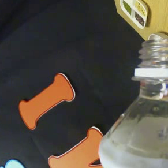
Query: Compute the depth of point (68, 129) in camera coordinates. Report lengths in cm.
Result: Approximately 76.8cm.
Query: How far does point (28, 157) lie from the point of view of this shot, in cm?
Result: Approximately 81.9cm.
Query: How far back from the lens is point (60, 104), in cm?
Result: Approximately 81.4cm.
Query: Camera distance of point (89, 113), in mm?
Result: Approximately 751mm.
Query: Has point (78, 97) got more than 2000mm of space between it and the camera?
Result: No.
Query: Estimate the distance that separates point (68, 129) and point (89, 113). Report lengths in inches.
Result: Approximately 4.6in.
